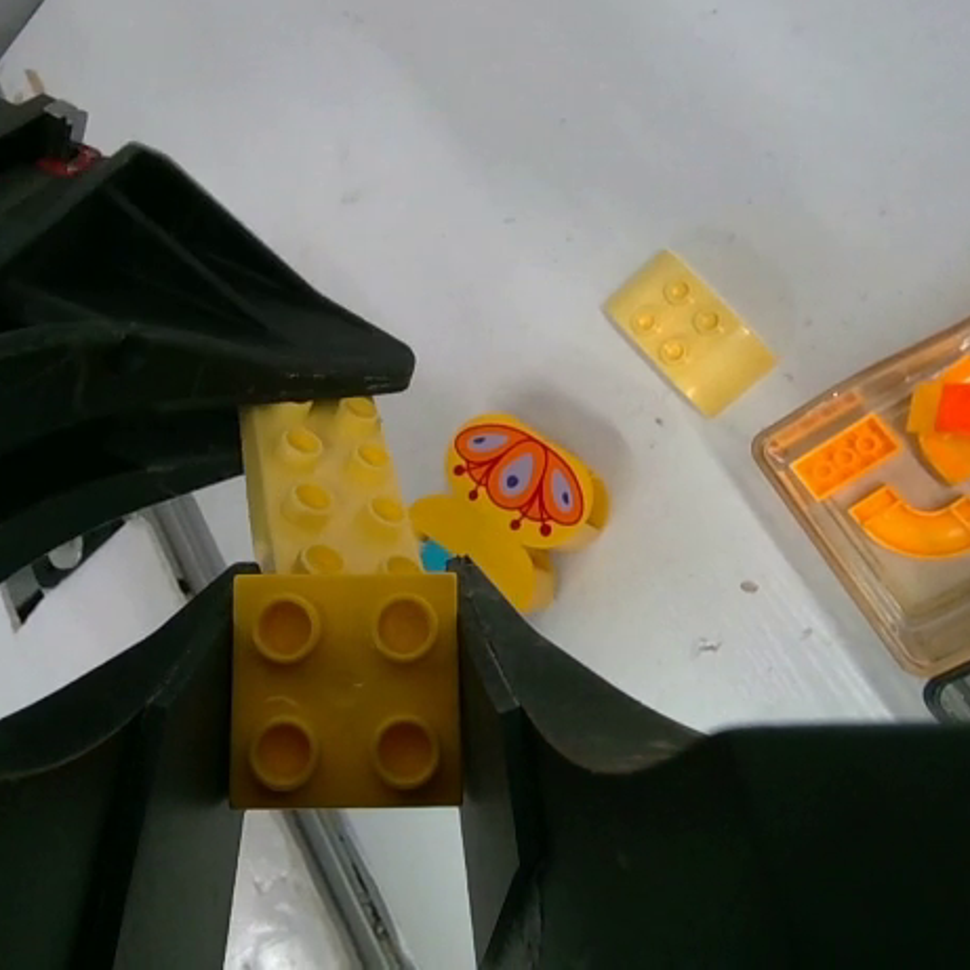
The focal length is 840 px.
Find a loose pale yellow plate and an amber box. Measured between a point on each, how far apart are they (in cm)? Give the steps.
Loose pale yellow plate: at (689, 331), depth ~ 30.3 cm
Amber box: at (918, 592), depth ~ 27.7 cm
Offset across the image ~ 11.5 cm
Depth offset = 30.3 - 27.7 = 2.6 cm
Distance = sqrt(offset across the image**2 + depth offset**2) = sqrt(11.5**2 + 2.6**2) = 11.8 cm
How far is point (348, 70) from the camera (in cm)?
41.1
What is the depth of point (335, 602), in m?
0.122
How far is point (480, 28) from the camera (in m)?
0.375
